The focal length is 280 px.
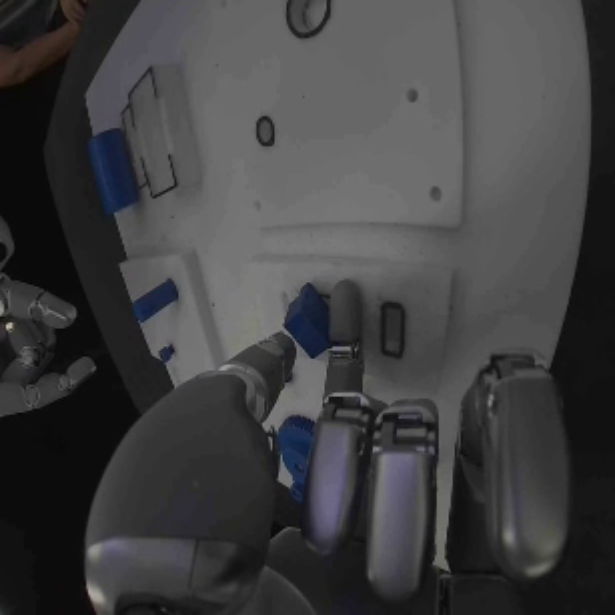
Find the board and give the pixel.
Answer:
[413, 95]

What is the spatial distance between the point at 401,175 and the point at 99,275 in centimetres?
48.8

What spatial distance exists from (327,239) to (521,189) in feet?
0.30

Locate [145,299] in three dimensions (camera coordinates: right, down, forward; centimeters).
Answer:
(-12.9, -1.0, 19.5)

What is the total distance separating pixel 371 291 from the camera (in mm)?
128

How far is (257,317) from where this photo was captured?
0.19 metres

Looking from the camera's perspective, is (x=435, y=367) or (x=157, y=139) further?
(x=157, y=139)

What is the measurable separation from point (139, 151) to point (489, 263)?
0.23 m

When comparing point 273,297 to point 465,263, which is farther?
point 273,297

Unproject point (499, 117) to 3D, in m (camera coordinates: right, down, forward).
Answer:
(0.070, -0.060, 0.080)

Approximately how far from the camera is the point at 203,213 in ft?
0.60

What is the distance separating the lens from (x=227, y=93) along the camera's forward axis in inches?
5.25

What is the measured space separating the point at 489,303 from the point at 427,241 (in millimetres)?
35

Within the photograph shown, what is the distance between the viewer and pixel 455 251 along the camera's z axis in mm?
107

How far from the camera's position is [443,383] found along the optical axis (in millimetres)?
130

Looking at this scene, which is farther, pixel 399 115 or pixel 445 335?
pixel 445 335

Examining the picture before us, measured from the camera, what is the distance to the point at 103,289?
1.323ft

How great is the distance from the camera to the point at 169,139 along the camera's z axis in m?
0.15
